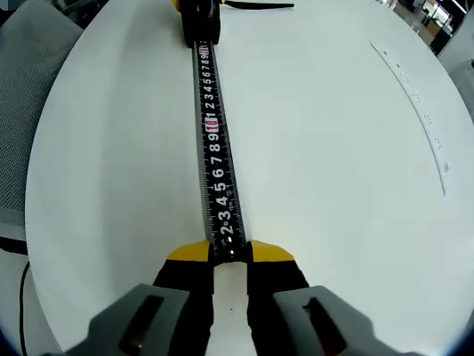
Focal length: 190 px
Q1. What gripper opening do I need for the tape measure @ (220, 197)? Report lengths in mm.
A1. 24 mm

